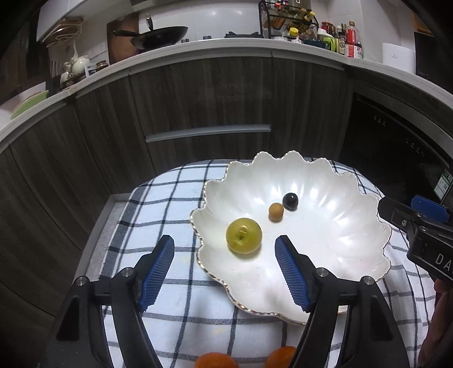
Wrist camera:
Q1. At what distance from the camera does the cloth appear?
A1. The camera sees the cloth at a depth of 0.171 metres.

Q2. How much jaw opening does the green fruit require?
A2. The estimated width of the green fruit is 0.046 metres.

Q3. What depth does the camera see the green fruit at?
A3. The z-distance from the camera to the green fruit is 0.210 metres.

